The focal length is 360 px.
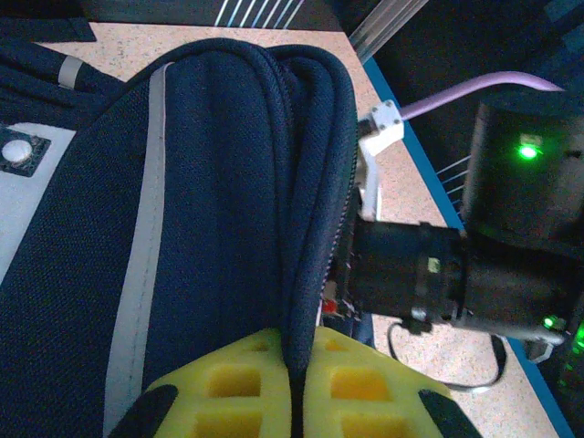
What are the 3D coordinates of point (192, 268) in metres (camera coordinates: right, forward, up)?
(-0.029, 0.104, -0.015)

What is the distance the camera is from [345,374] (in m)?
0.069

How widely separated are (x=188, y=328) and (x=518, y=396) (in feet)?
1.875

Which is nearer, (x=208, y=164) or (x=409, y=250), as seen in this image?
(x=208, y=164)

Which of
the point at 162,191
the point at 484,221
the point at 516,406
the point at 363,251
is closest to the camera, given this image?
the point at 162,191

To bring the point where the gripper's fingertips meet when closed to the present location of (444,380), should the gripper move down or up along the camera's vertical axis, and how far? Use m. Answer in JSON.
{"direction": "down", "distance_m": 0.163}

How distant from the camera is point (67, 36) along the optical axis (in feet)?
1.054

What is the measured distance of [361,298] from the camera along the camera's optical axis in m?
0.197

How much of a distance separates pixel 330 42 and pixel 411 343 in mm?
447

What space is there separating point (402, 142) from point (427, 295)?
0.416 m

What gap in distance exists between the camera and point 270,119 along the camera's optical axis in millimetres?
93

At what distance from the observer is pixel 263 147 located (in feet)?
0.305

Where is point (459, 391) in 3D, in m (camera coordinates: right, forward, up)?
(0.205, 0.431, -0.211)

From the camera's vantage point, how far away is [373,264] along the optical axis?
7.55 inches

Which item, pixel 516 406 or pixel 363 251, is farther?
pixel 516 406

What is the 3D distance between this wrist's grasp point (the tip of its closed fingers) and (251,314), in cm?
1.5

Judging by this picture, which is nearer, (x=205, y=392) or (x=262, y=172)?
(x=205, y=392)

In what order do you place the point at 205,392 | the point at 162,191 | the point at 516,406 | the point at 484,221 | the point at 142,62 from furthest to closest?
the point at 516,406
the point at 142,62
the point at 484,221
the point at 162,191
the point at 205,392

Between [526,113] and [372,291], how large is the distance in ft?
0.357

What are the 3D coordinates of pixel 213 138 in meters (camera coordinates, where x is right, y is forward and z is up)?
(-0.024, 0.106, 0.024)

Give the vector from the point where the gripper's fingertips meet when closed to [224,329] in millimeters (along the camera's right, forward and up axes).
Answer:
(-20, 5, 3)

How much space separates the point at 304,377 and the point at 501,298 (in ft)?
0.485

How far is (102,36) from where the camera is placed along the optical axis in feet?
1.122

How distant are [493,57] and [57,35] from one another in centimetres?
51.9

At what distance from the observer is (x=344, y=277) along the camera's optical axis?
17.7 cm

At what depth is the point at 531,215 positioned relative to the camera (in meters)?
0.151

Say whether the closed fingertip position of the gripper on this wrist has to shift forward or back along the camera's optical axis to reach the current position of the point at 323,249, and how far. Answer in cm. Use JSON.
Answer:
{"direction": "back", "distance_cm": 2.0}
